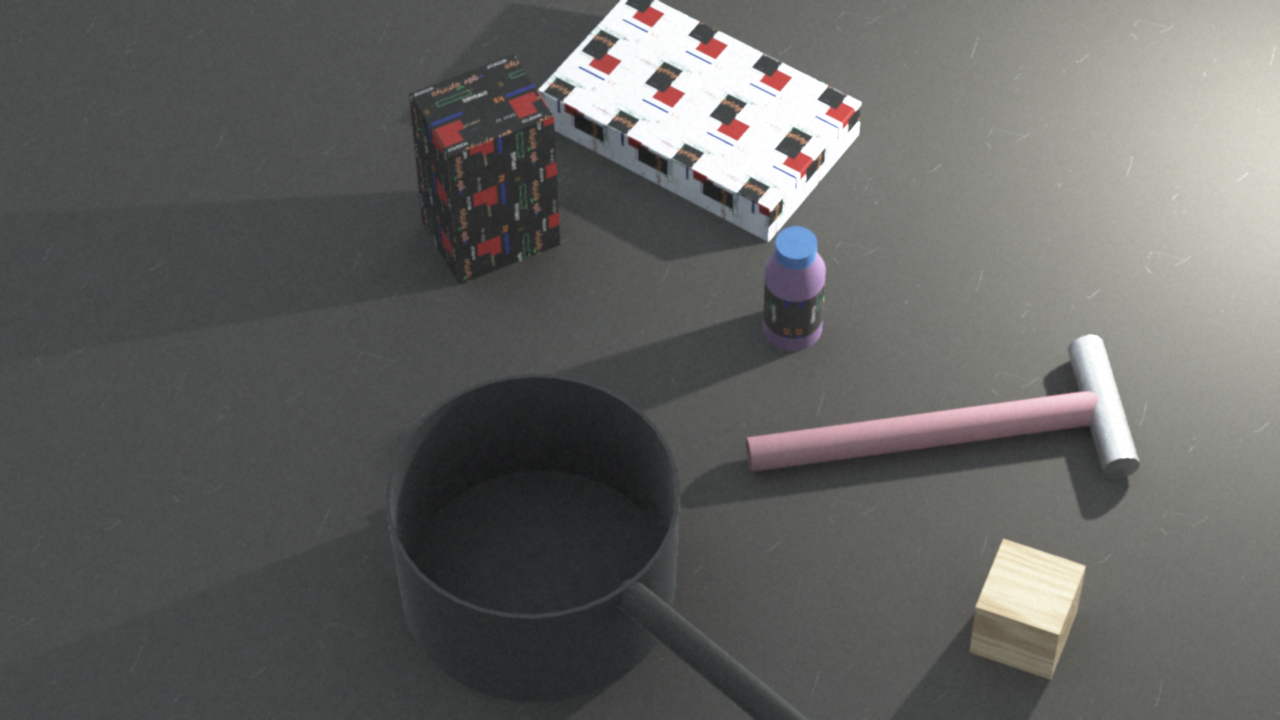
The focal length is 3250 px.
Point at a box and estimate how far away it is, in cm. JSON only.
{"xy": [486, 168], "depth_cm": 236.2}
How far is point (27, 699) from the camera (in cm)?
224.3
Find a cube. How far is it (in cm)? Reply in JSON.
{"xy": [1026, 609], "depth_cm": 220.8}
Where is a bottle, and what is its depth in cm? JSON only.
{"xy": [794, 291], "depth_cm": 235.6}
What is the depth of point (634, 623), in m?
2.204
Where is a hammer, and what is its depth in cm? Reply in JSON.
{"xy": [973, 424], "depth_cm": 234.4}
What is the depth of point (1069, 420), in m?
2.351
